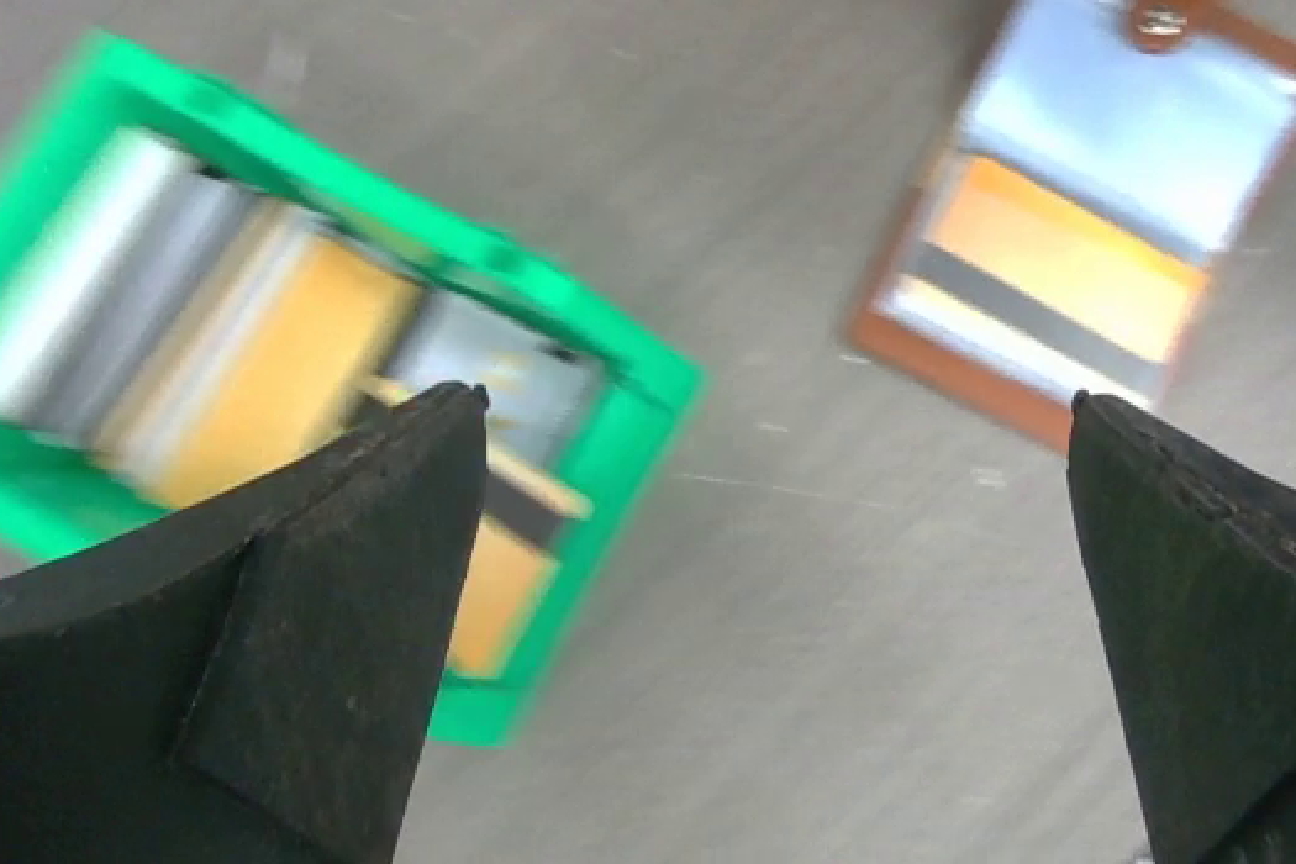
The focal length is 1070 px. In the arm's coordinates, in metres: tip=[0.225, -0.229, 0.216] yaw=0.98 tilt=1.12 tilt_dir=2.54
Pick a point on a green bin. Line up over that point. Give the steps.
Green bin: at (18, 487)
Spot straight below the gripper: (766, 483)
Gap right in the image: about -0.183 m
Gap up in the image: about -0.007 m
Image right, in the arm's axes = (cos(yaw), sin(yaw)) = (cos(0.98), sin(0.98)) = (0.557, 0.830)
Image up, in the arm's axes = (-sin(yaw), cos(yaw)) = (-0.830, 0.557)
Move = gap right * image right + gap up * image up = -0.183 * (0.557, 0.830) + (-0.007) * (-0.830, 0.557) = (-0.096, -0.156) m
Goal = tip + move = (0.225, -0.229) + (-0.096, -0.156) = (0.129, -0.385) m
Distance to move = sqrt((-0.096)^2 + (-0.156)^2) = 0.183 m
Lined up to begin with (within 0.02 m)? 0.183 >= 0.02, so no
